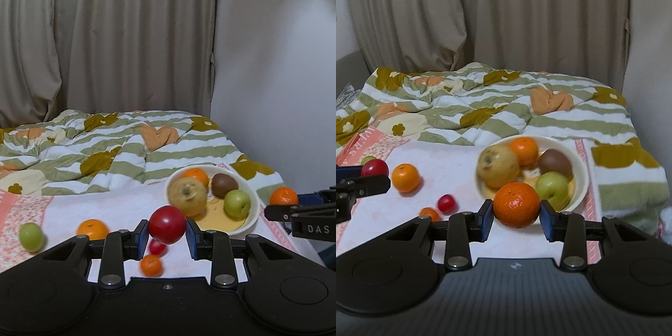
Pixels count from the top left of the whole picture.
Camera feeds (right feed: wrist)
Taking depth into account, the brown kiwi seen at (x=555, y=161) and the small red fruit seen at (x=446, y=203) are 195 millimetres apart.
In the depth comparison of the spot at (x=660, y=30) and the small red fruit seen at (x=446, y=203), the closer one is the small red fruit seen at (x=446, y=203).
Relative to the camera, the brown kiwi seen at (x=555, y=161) sits at a depth of 333 millimetres.
The green apple seen at (x=552, y=189) sits 284 millimetres from the camera.
In this photo, of the bowl seen at (x=583, y=180) and the spot at (x=413, y=64), the more distant one is the spot at (x=413, y=64).
Looking through the camera, the yellow pear seen at (x=498, y=166) is about 304 millimetres away.
